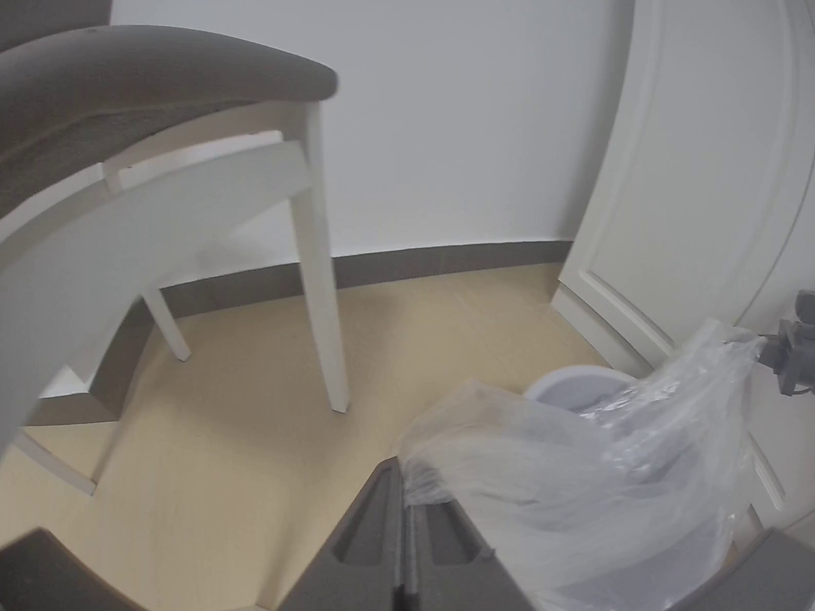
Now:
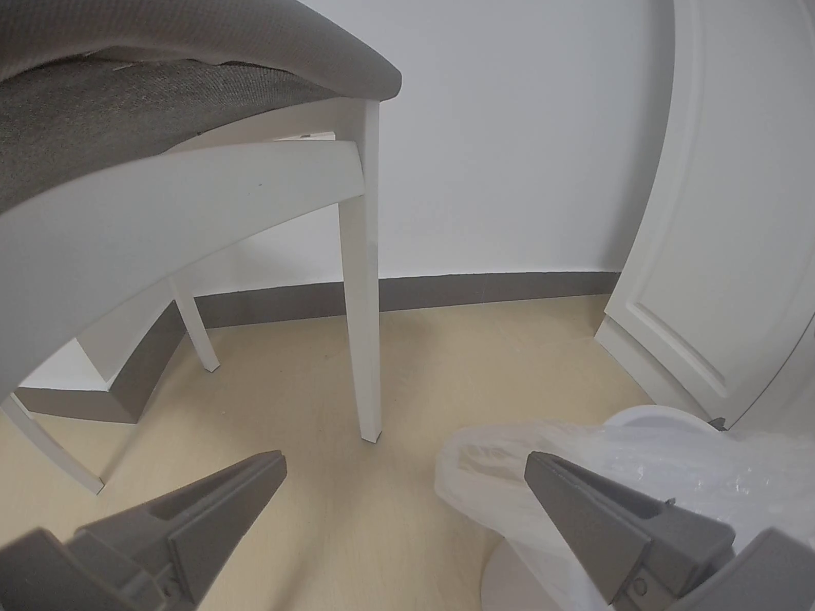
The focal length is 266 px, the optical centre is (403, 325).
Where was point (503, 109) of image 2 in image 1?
[456, 85]
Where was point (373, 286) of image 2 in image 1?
[328, 269]
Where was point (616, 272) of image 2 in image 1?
[569, 242]
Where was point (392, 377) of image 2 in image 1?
[357, 350]
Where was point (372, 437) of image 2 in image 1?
[342, 408]
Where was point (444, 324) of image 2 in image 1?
[405, 297]
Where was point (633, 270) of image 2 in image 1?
[584, 241]
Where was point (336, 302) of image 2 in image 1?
[296, 282]
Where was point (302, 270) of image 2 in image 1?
[263, 253]
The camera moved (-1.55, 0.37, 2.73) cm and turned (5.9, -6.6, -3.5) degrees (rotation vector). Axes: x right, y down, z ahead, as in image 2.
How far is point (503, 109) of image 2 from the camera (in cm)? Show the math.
Same point in image 1: (456, 85)
Lens distortion: too large to triangulate
Estimated depth ≈ 43.8 cm
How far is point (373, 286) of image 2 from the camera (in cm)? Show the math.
Same point in image 1: (328, 269)
Lens distortion: small
Without the rotation = (328, 269) rotated by (-5.9, 6.6, 3.5) degrees = (364, 295)
Shift in x = 364 - 373 = -9 px, too small to triangulate
Estimated depth ≈ 24.4 cm
